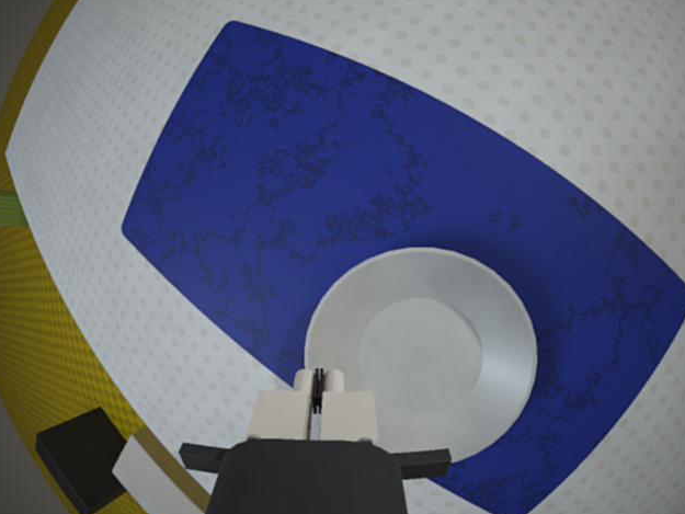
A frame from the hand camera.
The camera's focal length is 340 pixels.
pixel <78, 303> vs pixel <512, 239>, which is further away
Answer in a sentence.
Answer: I'd go with pixel <78, 303>.
Taking 30 centimetres as the threshold, is the plate located at <429, 349> beyond it from the camera? Yes or no?
Answer: no
What's the distance to pixel <674, 202> from the camera position? Give it in cm. Answer in a sentence.
Answer: It's 18.5 centimetres away.
Depth of pixel <467, 434> from the viewer? Give it in cm. Answer in a sentence.
Answer: The camera is 22.6 centimetres from pixel <467, 434>.
How far is pixel <648, 161> from me, looking through this camera? Give it in cm. Tell me briefly.
Answer: About 19.1 centimetres.
